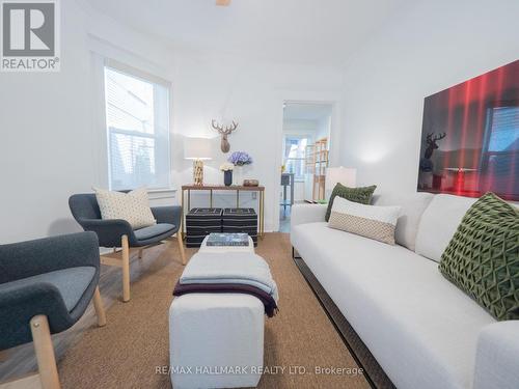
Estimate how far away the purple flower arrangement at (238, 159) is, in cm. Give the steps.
Edge pixels: (227, 158), (252, 158)
Real size ≈ 35.9 cm
Size in pixels = 252 - 227 = 25 px
Focal length ≈ 220 px
Distance from the camera = focal length * real size / size in pixels = 220 * 35.9 / 25 = 315.9 cm
